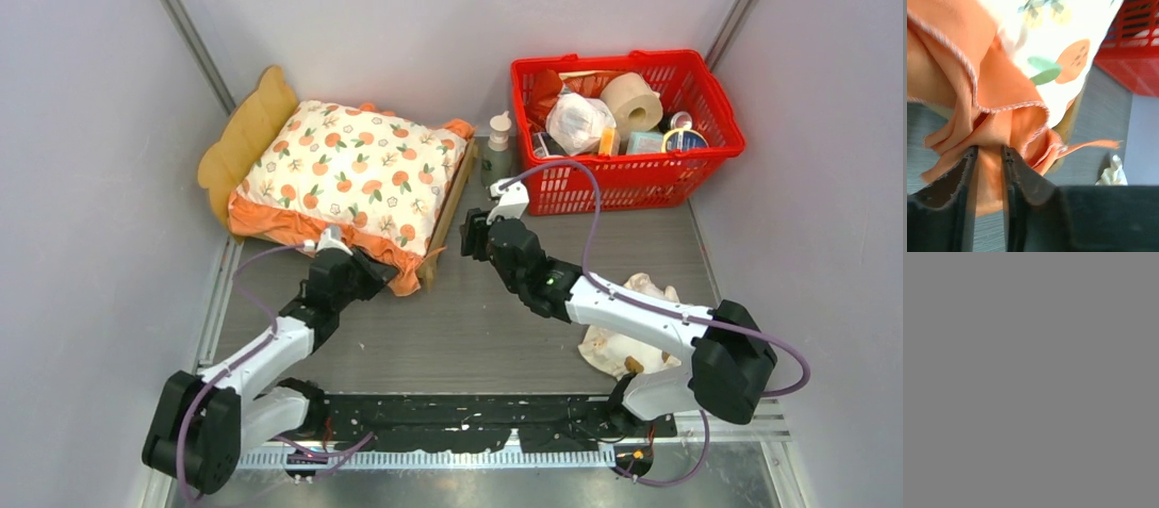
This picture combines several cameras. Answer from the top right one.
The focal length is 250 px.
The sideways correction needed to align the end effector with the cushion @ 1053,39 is 3.7cm right.
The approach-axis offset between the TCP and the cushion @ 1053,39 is 5.1cm.
